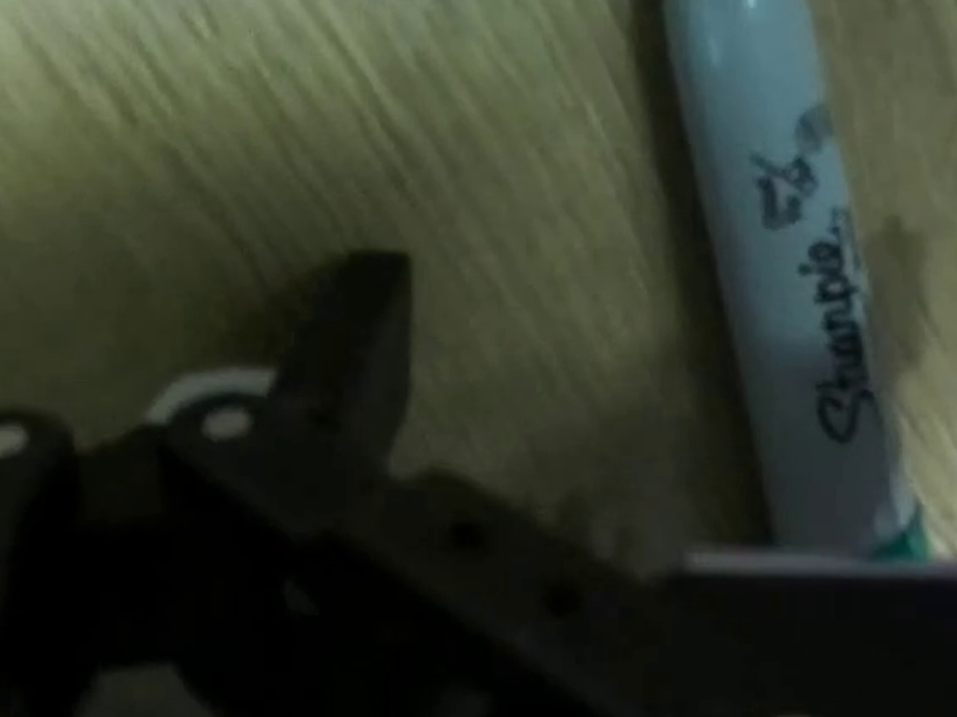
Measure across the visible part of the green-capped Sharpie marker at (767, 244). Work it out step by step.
Real span: about 1.8 cm
Edges: (713, 256), (854, 225)
Span in pixels = sqrt((854 - 713)^2 + (256 - 225)^2) = 144 px
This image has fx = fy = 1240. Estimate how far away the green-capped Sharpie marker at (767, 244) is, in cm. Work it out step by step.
Depth = focal length * real span / span in pixels = 1240 * 1.8 / 144 = 15.5 cm
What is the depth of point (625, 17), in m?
0.16
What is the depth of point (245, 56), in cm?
14.6
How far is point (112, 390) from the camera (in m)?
0.15
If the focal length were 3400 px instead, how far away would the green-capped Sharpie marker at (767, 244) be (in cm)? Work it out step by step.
Depth = focal length * real span / span in pixels = 3400 * 1.8 / 144 = 42.5 cm
